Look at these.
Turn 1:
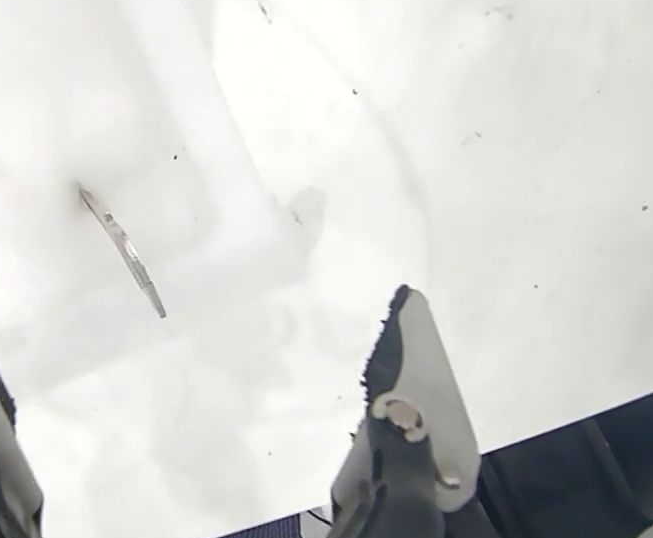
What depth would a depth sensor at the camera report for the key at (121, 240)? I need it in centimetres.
16.5 cm
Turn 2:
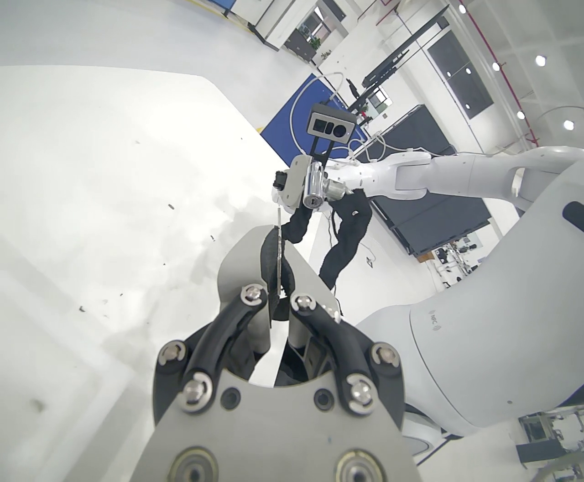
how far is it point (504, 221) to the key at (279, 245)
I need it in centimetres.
616.4 cm
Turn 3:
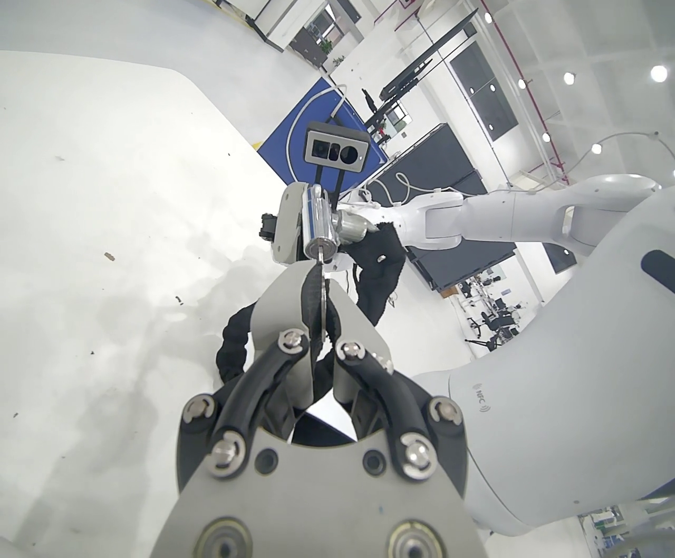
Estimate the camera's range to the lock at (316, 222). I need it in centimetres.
15.0 cm
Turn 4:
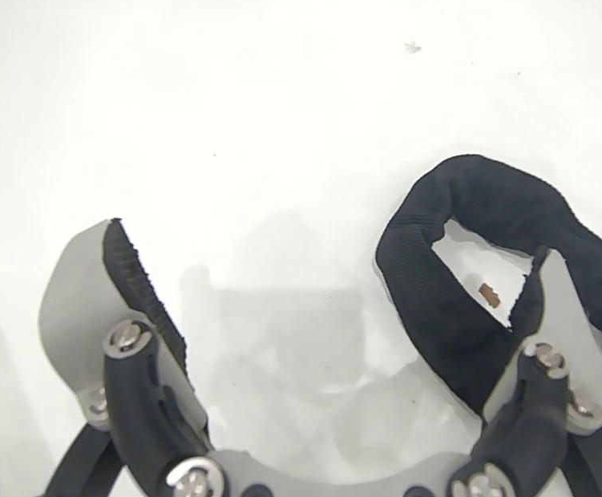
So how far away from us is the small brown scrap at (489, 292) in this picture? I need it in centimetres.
15.8 cm
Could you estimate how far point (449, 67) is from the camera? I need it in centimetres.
19.0 cm
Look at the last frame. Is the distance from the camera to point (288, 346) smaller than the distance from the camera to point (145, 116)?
yes
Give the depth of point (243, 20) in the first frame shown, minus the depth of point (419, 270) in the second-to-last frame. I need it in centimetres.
-443.6 cm
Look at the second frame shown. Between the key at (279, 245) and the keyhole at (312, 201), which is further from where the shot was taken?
the keyhole
